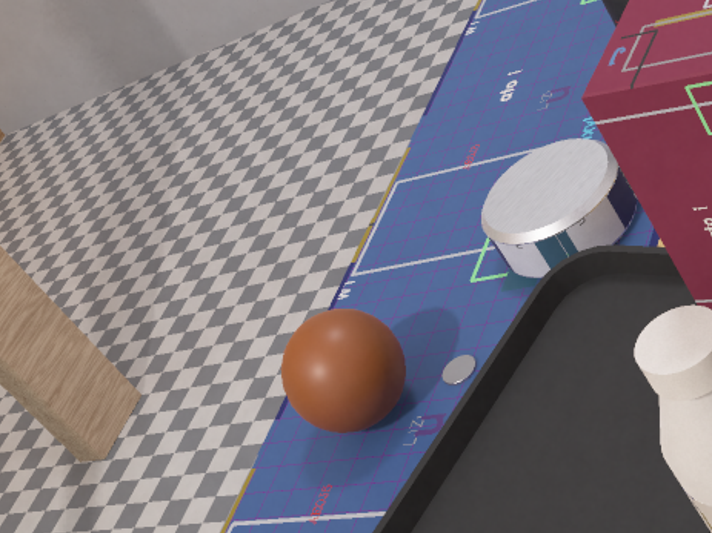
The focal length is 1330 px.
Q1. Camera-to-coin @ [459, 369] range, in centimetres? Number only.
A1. 71.5

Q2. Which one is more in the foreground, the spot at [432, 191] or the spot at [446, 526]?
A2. spot at [446, 526]

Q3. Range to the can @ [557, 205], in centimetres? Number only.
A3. 71.7

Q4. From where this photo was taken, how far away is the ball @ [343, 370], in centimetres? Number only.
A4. 68.2

